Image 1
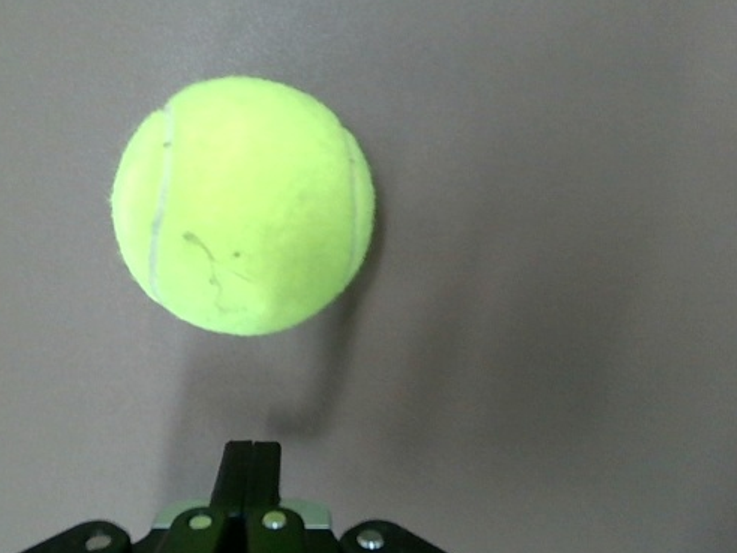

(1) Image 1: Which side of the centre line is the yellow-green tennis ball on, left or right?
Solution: left
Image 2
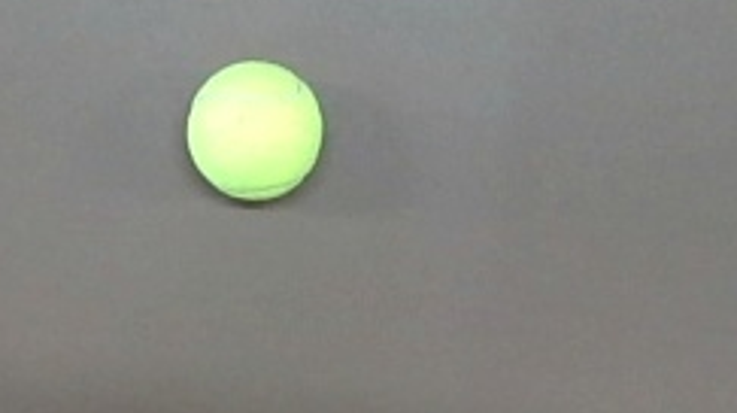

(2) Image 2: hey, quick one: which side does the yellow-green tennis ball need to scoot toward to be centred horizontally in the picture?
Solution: right
